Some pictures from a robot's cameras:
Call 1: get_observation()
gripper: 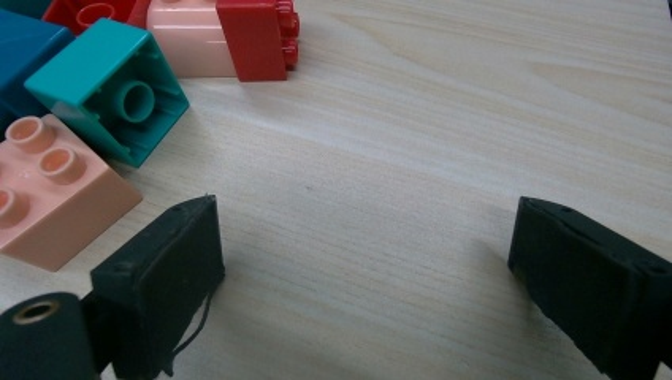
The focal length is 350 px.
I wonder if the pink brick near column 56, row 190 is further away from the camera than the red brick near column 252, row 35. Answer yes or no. no
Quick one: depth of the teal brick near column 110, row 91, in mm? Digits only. 101
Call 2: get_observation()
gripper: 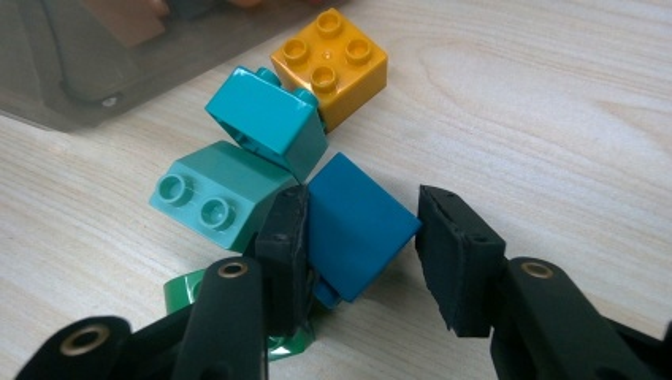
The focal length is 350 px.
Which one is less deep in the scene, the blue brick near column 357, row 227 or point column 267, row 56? blue brick near column 357, row 227
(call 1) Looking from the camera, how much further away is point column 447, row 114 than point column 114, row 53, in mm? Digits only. 30
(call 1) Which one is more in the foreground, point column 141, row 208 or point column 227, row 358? point column 227, row 358
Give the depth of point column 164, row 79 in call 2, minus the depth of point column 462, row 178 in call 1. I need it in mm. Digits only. 25
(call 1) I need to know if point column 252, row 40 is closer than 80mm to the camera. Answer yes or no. no
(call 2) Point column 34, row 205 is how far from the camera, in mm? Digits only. 145
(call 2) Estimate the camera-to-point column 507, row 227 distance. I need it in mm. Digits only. 121
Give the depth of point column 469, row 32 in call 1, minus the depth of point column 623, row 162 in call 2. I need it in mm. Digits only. 28
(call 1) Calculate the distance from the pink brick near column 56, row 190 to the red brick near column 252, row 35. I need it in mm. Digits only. 76
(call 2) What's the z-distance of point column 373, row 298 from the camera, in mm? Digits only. 120
